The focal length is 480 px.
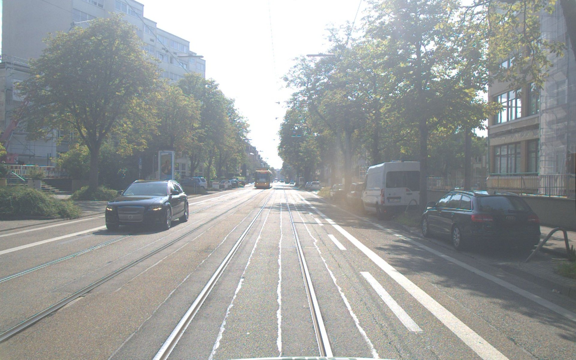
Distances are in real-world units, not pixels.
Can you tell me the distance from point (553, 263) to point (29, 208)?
16.6 metres

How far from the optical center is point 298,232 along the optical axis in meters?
14.3

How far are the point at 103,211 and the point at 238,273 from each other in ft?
52.6

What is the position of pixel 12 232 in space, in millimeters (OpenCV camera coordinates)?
(-7954, 1513, 13755)

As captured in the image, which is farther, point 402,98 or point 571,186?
point 571,186

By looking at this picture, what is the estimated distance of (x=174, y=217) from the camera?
15380mm

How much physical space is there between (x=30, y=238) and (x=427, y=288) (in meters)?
10.2

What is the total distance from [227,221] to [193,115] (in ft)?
107

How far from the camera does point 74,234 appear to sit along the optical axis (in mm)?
13229

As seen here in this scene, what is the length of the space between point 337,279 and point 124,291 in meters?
3.08

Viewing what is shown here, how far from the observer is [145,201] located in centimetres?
1464

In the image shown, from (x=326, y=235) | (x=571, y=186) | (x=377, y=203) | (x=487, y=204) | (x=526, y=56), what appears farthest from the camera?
(x=571, y=186)

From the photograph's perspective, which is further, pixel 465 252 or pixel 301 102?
pixel 301 102

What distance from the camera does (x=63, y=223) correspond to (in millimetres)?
16555

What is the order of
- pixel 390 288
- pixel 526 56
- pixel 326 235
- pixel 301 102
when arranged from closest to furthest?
pixel 390 288, pixel 526 56, pixel 326 235, pixel 301 102

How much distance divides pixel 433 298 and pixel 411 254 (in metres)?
4.38

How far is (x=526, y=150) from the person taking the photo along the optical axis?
1450 inches

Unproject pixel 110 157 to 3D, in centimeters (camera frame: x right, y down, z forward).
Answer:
(-1543, -154, 4092)

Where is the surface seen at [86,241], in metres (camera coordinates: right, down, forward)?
(-5.03, 1.49, 11.82)

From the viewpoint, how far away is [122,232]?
45.7ft

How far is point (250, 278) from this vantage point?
7.48 meters

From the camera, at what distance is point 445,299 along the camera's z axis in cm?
648

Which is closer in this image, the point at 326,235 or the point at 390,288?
the point at 390,288
